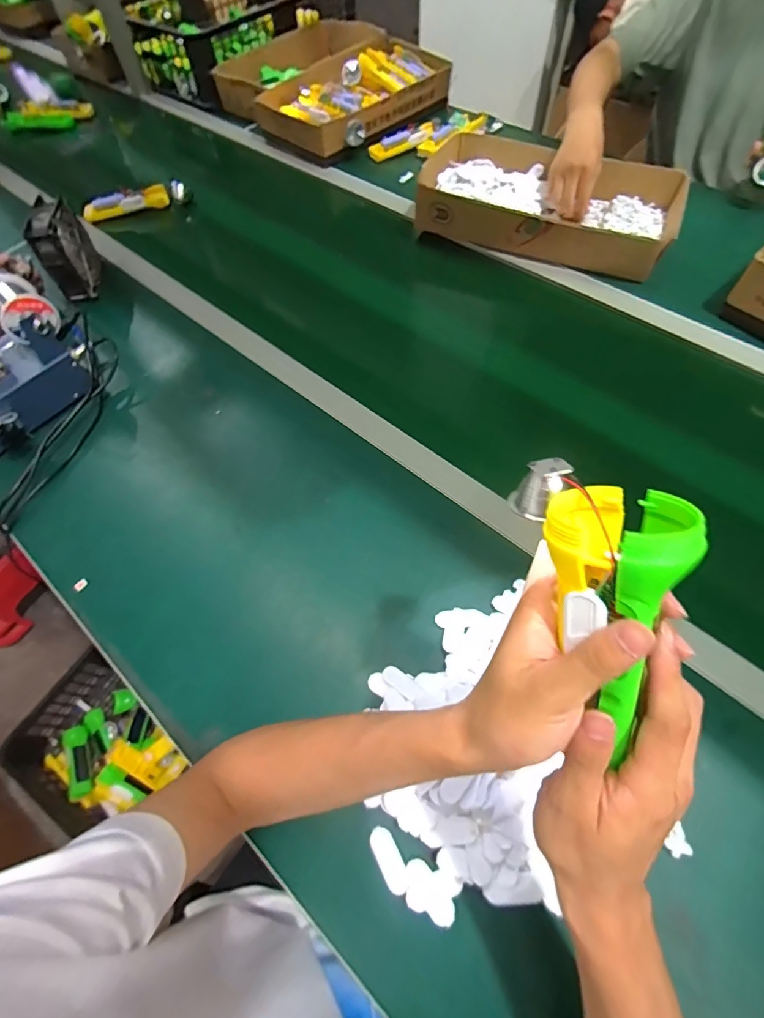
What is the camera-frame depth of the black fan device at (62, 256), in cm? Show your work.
Edges: (35, 200), (96, 298)
Actual size across the line of sight ≈ 19.3 cm
Size in pixels = √((96 − 35)² + (298 − 200)²) = 115 px
Focal length ≈ 440 px
Distance = focal length × actual size / size in pixels = 440 × 19.3 / 115 = 73.8 cm
